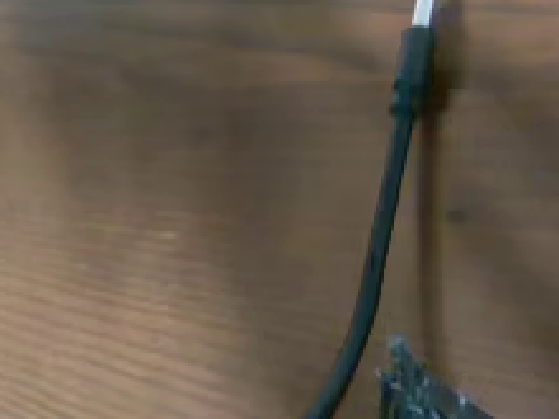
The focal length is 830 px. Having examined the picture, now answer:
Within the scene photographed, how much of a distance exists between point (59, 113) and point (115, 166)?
4.6cm

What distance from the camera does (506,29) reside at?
0.744 ft

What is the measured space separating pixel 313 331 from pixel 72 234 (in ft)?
0.33

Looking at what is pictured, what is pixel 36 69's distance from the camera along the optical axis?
0.33 meters

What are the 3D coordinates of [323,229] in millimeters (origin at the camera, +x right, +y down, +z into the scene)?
(10, 5, 228)

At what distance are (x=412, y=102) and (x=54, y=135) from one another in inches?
5.59

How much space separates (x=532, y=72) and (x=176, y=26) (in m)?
0.13

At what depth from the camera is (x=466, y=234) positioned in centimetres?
20.9

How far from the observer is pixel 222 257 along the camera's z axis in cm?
24.1

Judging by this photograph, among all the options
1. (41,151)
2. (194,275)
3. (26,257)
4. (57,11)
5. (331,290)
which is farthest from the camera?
(57,11)

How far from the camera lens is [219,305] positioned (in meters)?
0.23

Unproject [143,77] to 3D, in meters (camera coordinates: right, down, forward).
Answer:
(-0.048, -0.047, 0.291)

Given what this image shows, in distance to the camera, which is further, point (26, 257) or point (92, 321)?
point (26, 257)

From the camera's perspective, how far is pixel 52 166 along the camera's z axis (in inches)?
11.70

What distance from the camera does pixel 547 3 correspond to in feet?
0.73

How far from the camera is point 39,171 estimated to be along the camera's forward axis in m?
0.30

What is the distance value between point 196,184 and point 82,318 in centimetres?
5.6

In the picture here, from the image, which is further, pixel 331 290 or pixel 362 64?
pixel 362 64

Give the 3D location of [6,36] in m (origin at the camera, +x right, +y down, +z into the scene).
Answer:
(-0.122, -0.078, 0.352)

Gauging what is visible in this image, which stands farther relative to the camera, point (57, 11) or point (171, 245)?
point (57, 11)

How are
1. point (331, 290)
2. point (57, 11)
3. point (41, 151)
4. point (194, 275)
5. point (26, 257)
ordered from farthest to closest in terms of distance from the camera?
point (57, 11) > point (41, 151) > point (26, 257) > point (194, 275) > point (331, 290)

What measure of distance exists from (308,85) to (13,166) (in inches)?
4.98

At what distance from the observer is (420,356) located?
7.95 inches
